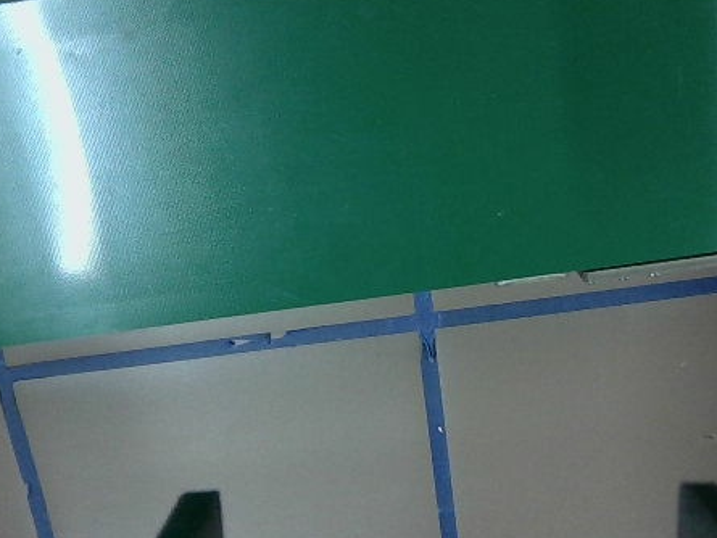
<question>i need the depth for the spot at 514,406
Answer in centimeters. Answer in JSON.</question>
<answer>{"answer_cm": 43.5}</answer>
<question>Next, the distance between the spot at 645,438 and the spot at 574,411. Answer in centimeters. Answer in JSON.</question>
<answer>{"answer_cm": 4.7}</answer>
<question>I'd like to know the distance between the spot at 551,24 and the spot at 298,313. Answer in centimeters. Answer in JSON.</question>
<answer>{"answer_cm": 20.5}</answer>
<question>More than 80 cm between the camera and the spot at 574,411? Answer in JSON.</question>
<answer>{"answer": false}</answer>
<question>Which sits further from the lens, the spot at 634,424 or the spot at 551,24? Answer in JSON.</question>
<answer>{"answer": "spot at 634,424"}</answer>
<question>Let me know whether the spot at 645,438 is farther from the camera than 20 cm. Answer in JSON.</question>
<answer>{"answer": true}</answer>
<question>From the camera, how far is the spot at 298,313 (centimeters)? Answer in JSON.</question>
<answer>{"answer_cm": 42.0}</answer>
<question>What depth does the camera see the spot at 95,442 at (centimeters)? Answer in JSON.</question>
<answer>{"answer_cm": 44.9}</answer>
